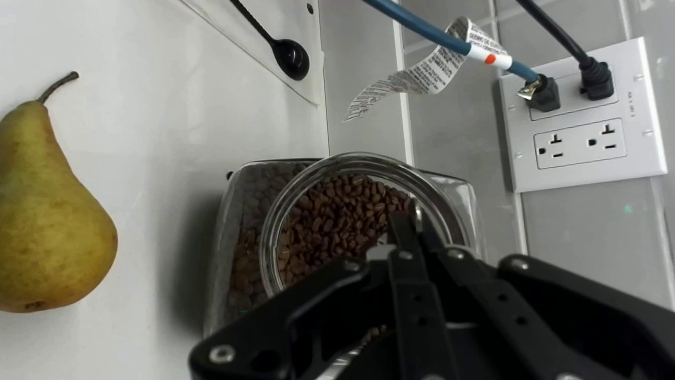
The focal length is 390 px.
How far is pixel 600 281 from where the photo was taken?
329 millimetres

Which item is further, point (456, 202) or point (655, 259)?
point (655, 259)

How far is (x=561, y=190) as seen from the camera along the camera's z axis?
0.348 metres

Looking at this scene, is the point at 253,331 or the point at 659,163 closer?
the point at 253,331

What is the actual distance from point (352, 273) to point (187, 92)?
0.874 feet

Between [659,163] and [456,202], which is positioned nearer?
[456,202]

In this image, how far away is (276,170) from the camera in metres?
0.261

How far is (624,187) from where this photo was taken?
0.323 metres

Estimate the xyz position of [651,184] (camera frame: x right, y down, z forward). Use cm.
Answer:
(25.0, -0.6, 31.2)

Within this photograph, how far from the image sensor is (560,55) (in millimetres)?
357

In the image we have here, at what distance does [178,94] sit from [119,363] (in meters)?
0.201

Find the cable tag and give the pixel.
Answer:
(422,79)

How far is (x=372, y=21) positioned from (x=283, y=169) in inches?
11.52

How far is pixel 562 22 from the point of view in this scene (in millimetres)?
360

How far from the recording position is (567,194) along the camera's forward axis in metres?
0.345

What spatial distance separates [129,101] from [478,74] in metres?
0.320

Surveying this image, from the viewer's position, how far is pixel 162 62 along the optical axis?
1.001 ft

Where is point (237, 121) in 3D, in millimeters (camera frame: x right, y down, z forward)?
(-97, -67, 362)
